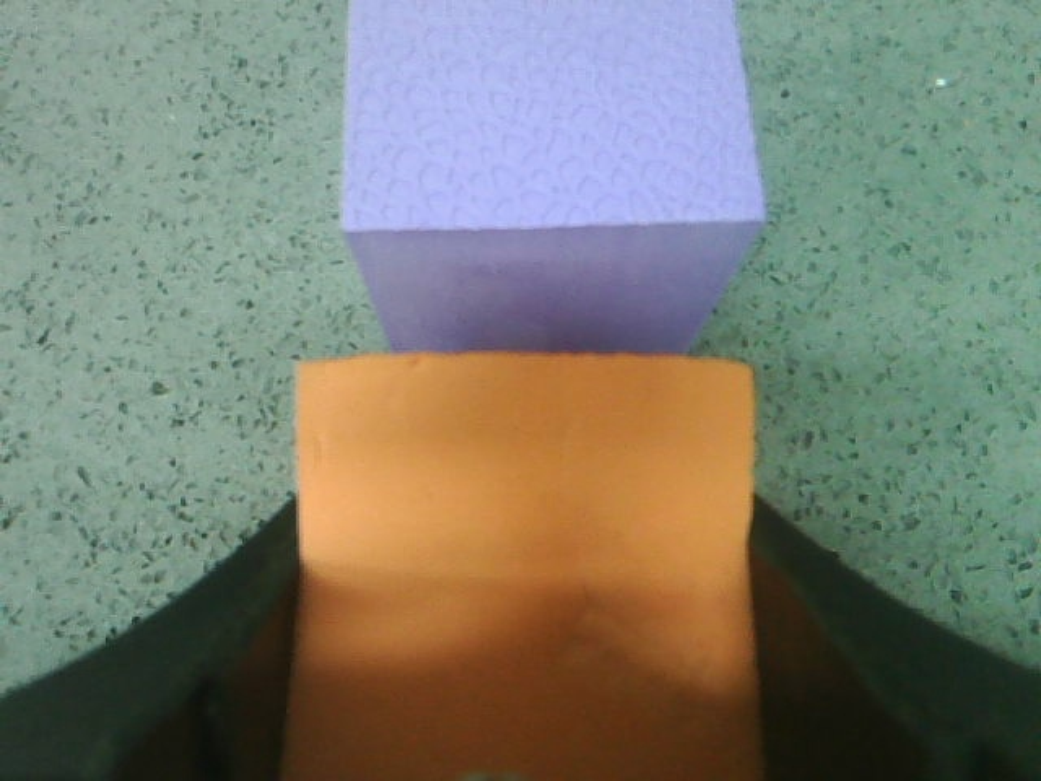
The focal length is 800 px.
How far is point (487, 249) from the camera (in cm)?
11.7
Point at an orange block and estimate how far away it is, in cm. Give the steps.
Location: (526, 593)
Endpoints: (303, 567), (747, 567)
Size in the image = 747 - 303 = 444 px
Actual size ≈ 5.3 cm
Depth = focal length * actual size / size in the image = 800 * 5.3 / 444 = 9.5 cm
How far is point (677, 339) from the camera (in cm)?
15.1
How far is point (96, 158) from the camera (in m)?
0.18
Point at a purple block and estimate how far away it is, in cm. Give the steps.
Location: (555, 191)
Endpoints: (345, 175), (758, 175)
Size in the image = 758 - 345 = 413 px
Actual size ≈ 5.9 cm
Depth = focal length * actual size / size in the image = 800 * 5.9 / 413 = 11.4 cm
